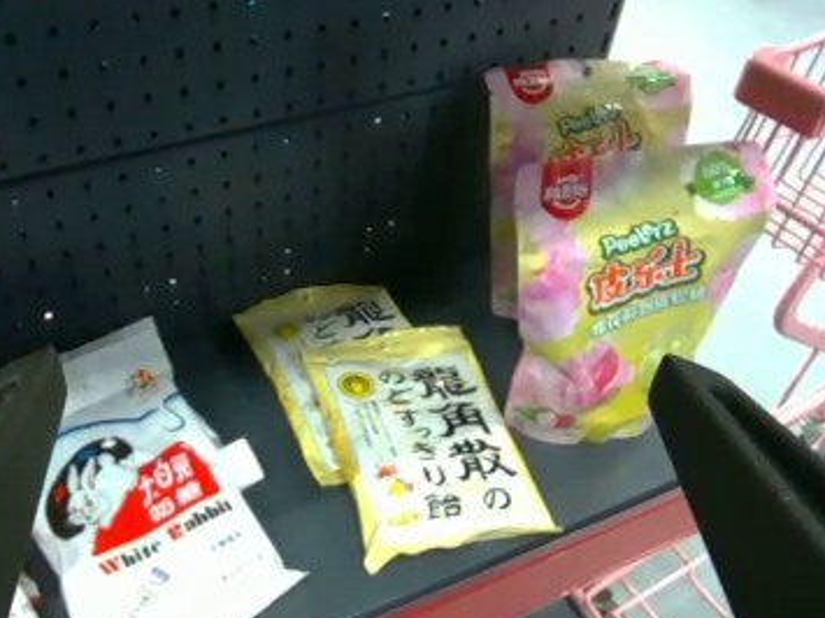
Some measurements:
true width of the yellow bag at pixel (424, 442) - 12.2 centimetres
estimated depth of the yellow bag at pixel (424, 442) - 52.6 centimetres
